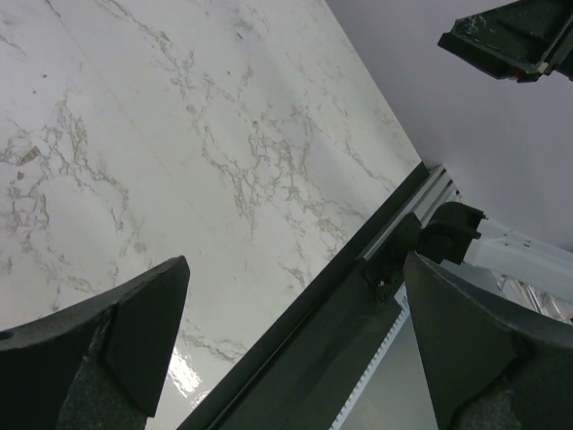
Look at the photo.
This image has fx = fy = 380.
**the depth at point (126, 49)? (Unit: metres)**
0.466

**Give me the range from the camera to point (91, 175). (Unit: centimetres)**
39.9

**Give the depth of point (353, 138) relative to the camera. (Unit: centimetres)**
68.6

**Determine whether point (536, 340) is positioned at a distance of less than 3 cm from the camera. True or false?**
False.

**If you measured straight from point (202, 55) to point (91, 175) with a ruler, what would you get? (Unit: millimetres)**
242

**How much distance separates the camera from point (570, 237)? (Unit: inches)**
30.0

